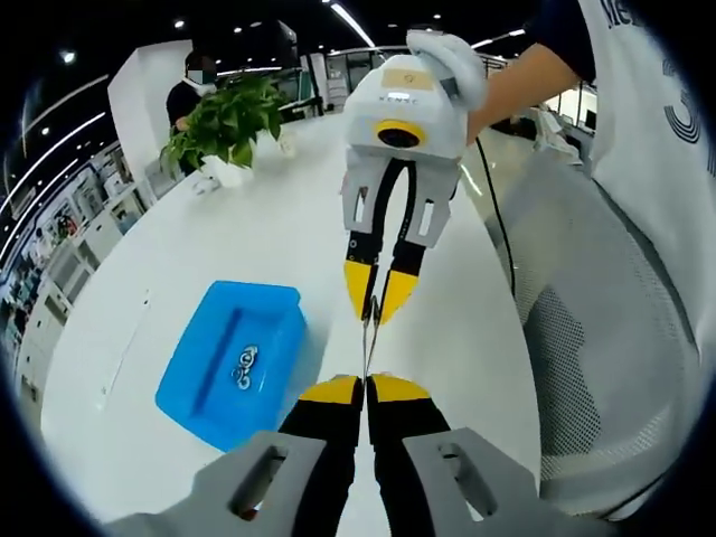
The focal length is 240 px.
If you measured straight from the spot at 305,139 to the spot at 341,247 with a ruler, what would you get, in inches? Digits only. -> 30.9
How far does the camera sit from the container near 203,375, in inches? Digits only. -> 8.0
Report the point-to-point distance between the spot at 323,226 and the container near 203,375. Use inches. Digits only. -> 11.4
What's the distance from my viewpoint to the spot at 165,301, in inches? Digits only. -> 11.7
